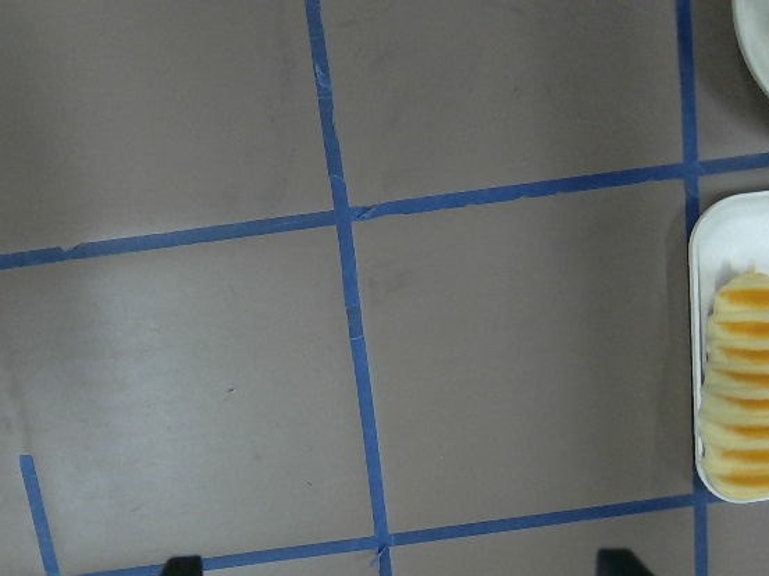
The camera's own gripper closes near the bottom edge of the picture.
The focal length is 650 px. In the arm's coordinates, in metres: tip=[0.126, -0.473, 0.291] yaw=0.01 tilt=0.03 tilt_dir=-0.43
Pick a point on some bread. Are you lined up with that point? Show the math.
Bread: at (744, 402)
Going straight down, the gripper lands at: (358, 370)
Offset right in the picture ≈ 0.250 m
Offset up in the picture ≈ -0.021 m
Picture right, in the arm's axes = (cos(yaw), sin(yaw)) = (cos(0.01), sin(0.01)) = (1.000, 0.010)
Picture up, in the arm's axes = (-sin(yaw), cos(yaw)) = (-0.010, 1.000)
Move = offset right × picture right + offset up × picture up = 0.250 × (1.000, 0.010) + (-0.021) × (-0.010, 1.000) = (0.250, -0.019) m
New position = tip + move = (0.126, -0.473) + (0.250, -0.019) = (0.376, -0.492) m
Length of the move = √(0.250² + (-0.019)²) = 0.251 m
Lined up (within 0.02 m)? 0.251 ≥ 0.02, so no
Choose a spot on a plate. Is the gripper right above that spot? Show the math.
Plate: at (741, 235)
Going straight down, the gripper lands at: (358, 370)
Offset right in the picture ≈ 0.263 m
Offset up in the picture ≈ 0.087 m
Picture right, in the arm's axes = (cos(yaw), sin(yaw)) = (cos(0.01), sin(0.01)) = (1.000, 0.010)
Picture up, in the arm's axes = (-sin(yaw), cos(yaw)) = (-0.010, 1.000)
Move = offset right × picture right + offset up × picture up = 0.263 × (1.000, 0.010) + 0.087 × (-0.010, 1.000) = (0.262, 0.090) m
New position = tip + move = (0.126, -0.473) + (0.262, 0.090) = (0.388, -0.383) m
Length of the move = √(0.262² + 0.090²) = 0.277 m
Lined up (within 0.02 m)? 0.277 ≥ 0.02, so no
